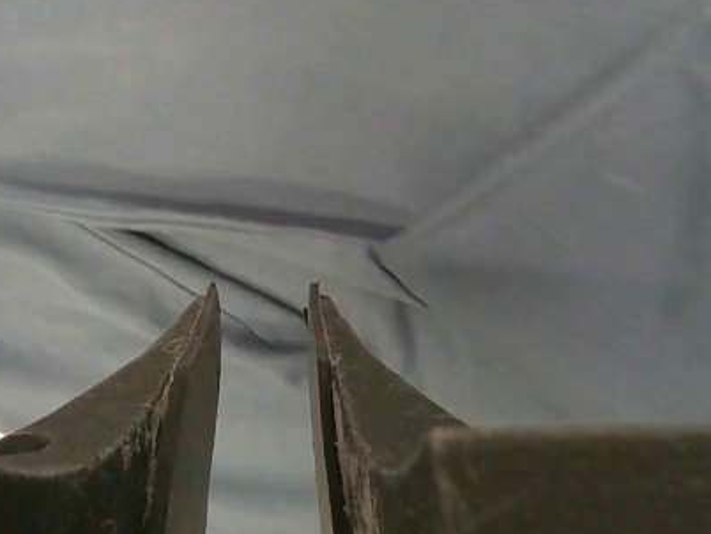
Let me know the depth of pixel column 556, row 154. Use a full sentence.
The image puts pixel column 556, row 154 at a depth of 17.3 centimeters.
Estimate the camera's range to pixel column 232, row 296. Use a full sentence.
Along the camera's viewing axis, pixel column 232, row 296 is 22.8 centimeters out.
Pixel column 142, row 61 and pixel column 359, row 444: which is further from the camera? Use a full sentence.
Of pixel column 142, row 61 and pixel column 359, row 444, the one with the larger depth is pixel column 142, row 61.
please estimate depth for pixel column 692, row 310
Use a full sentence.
The camera depth at pixel column 692, row 310 is 17.3 centimeters.
